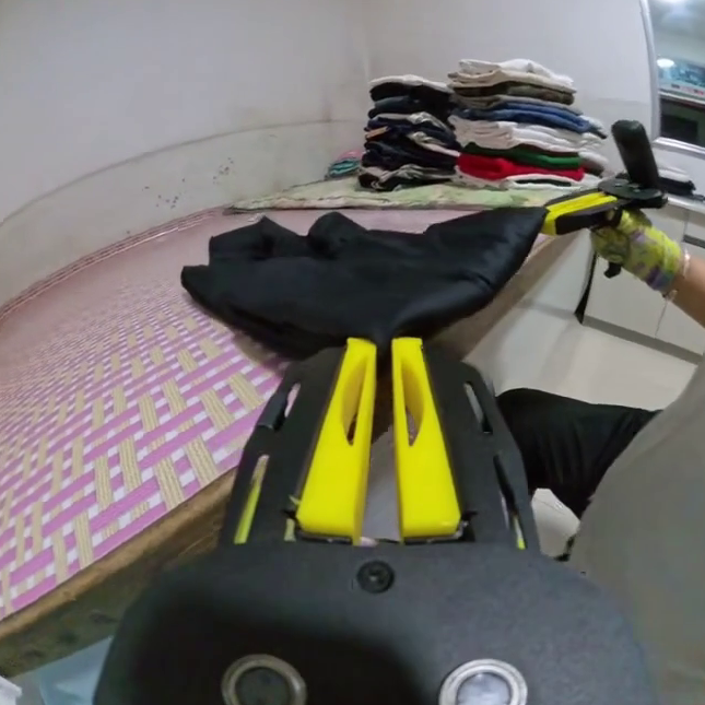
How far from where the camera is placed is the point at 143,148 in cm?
133.8

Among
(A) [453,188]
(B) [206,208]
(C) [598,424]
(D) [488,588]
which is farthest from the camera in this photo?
(B) [206,208]

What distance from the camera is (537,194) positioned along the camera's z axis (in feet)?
2.04

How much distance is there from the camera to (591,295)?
4.152 ft

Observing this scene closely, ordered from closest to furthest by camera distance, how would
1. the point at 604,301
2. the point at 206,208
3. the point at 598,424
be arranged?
1. the point at 598,424
2. the point at 604,301
3. the point at 206,208

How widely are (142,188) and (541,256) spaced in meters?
2.06

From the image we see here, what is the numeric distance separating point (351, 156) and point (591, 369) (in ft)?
6.39

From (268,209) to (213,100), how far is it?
936 millimetres

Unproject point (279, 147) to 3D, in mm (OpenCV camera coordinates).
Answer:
(-516, -1328, 1729)

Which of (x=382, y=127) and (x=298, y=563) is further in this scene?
(x=382, y=127)

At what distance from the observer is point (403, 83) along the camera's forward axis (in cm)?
79.2

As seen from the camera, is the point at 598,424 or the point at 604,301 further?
the point at 604,301

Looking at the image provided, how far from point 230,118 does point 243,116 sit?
8.5 cm

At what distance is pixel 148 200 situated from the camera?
4.961ft

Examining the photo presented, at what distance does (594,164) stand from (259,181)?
6.115ft

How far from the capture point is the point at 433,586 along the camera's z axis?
0.152 ft

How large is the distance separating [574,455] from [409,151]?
1021 mm

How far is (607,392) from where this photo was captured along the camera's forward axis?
984 mm

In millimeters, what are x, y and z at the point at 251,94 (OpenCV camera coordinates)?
(-686, -1589, 1471)

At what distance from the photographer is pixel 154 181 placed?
58.12 inches

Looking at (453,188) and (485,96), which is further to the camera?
(453,188)

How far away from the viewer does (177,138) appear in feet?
4.63

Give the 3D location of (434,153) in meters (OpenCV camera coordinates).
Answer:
(0.275, -0.704, 0.924)
